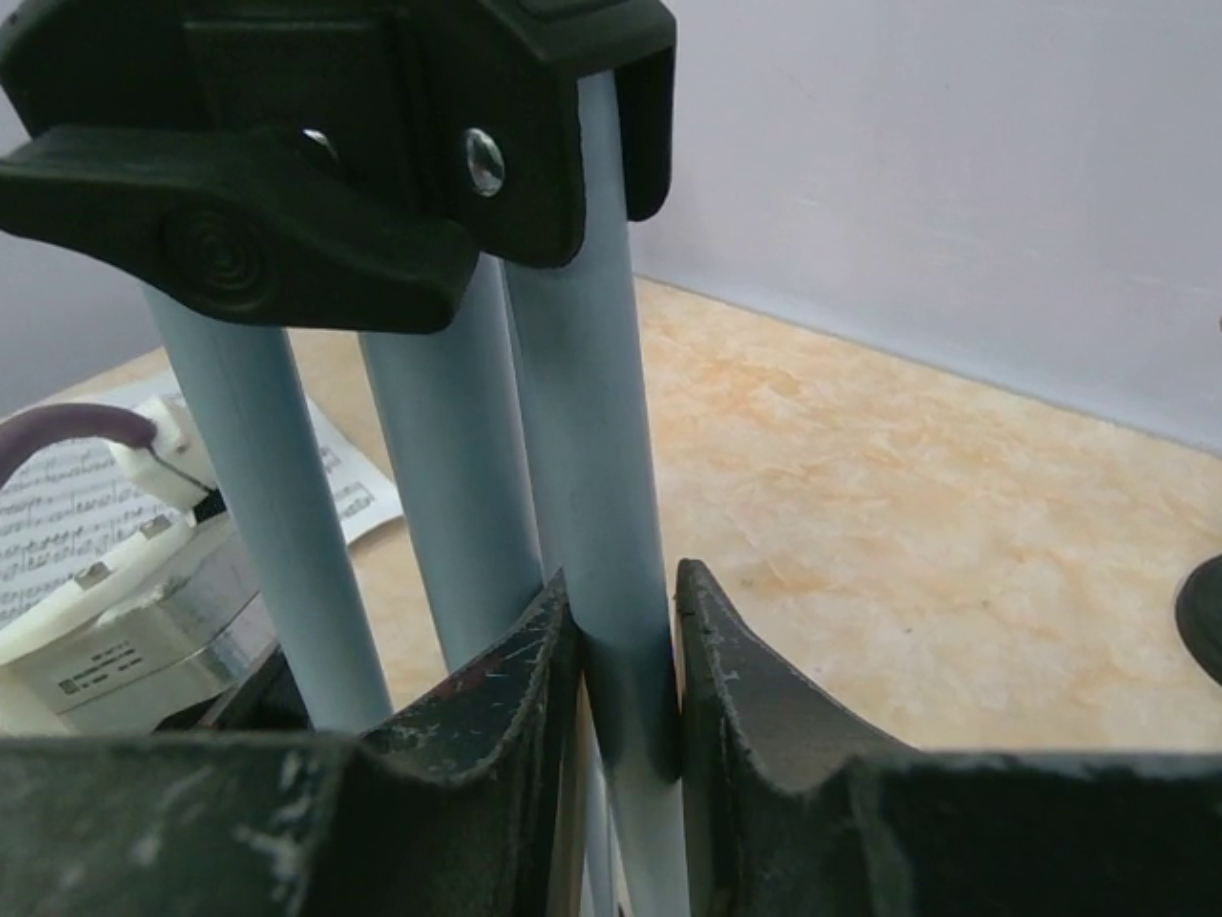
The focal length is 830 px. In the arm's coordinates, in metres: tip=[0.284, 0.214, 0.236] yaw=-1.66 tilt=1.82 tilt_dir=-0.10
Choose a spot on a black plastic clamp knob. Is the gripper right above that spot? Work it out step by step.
Black plastic clamp knob: pixel (231, 239)
Spot straight below the gripper: below the image
Error right in the image ≈ -0.037 m
Error up in the image ≈ -0.029 m, after correcting for the viewing angle (in raw pixels, the point is above the landing spot)
Image right, in the arm's axes = (cos(yaw), sin(yaw)) = (cos(-1.66), sin(-1.66)) = (-0.089, -0.996)
Image up, in the arm's axes = (-sin(yaw), cos(yaw)) = (0.996, -0.089)
Move = error right × image right + error up × image up = -0.037 × (-0.089, -0.996) + (-0.029) × (0.996, -0.089) = (-0.026, 0.039) m
Target = tip + move = (0.284, 0.214) + (-0.026, 0.039) = (0.258, 0.253) m
Length of the move = √((-0.026)² + 0.039²) = 0.047 m
Lined up (within 0.02 m)? 0.047 ≥ 0.02, so no
